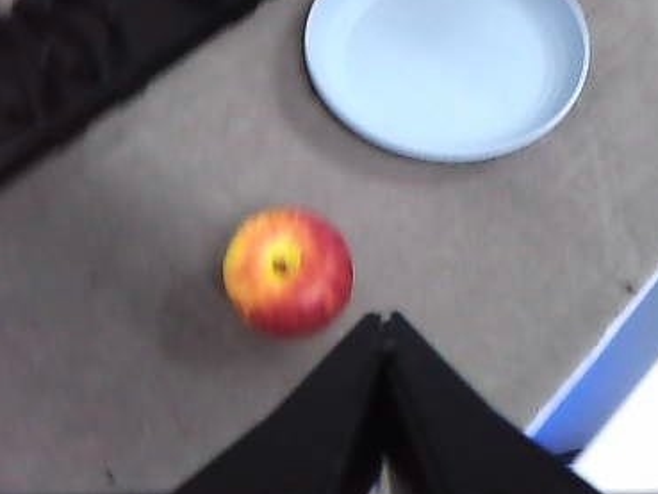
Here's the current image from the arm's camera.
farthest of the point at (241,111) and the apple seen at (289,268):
The point at (241,111)
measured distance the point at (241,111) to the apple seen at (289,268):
15.3 centimeters
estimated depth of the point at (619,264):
50.6 centimeters
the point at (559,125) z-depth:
55.0 centimeters
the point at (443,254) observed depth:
51.5 centimeters
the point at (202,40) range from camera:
58.5 centimeters
